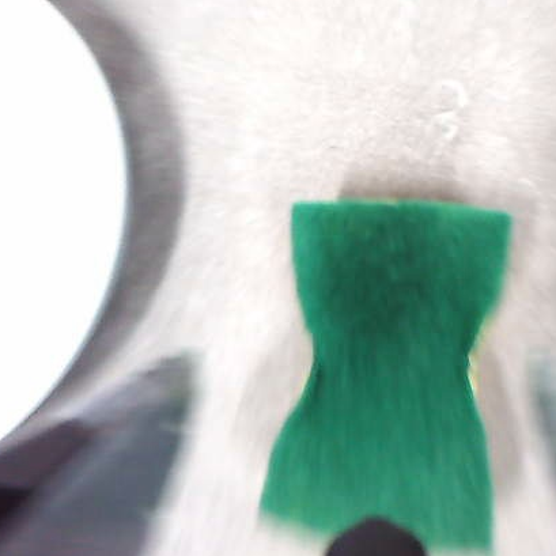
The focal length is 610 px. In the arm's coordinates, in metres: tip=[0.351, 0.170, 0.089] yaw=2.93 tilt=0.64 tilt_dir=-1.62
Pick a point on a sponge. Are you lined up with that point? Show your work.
Sponge: pixel (394, 375)
Going straight down, the gripper lands at: (382, 373)
Error right in the picture ~ 0.003 m
Error up in the picture ~ -0.001 m
Picture right, in the arm's axes = (cos(yaw), sin(yaw)) = (cos(2.93), sin(2.93)) = (-0.978, 0.210)
Picture up, in the arm's axes = (-sin(yaw), cos(yaw)) = (-0.210, -0.978)
Move = error right * picture right + error up * picture up = 0.003 * (-0.978, 0.210) + (-0.001) * (-0.210, -0.978) = (-0.003, 0.002) m
Target = tip + move = (0.351, 0.170) + (-0.003, 0.002) = (0.348, 0.172) m
Length of the move = sqrt((-0.003)**2 + 0.002**2) = 0.004 m
Lined up (within 0.02 m)? 0.004 < 0.02, so yes
